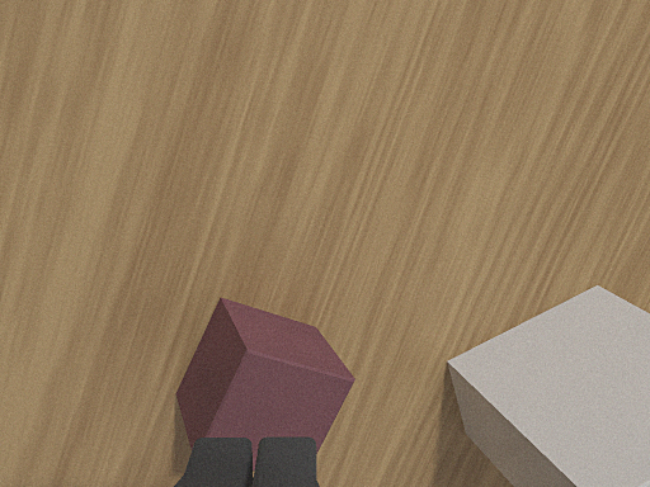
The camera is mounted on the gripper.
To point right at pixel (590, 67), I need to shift 4.6 inches to the right and 2.8 inches up.
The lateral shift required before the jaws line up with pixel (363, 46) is 1.1 inches to the right.
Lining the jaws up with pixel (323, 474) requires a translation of 0.5 inches to the right and 3.7 inches down.
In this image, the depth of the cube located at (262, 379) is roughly 8.0 inches.
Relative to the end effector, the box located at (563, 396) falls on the right.
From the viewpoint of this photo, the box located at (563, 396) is 9.5 inches away.
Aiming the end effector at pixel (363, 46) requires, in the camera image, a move up.
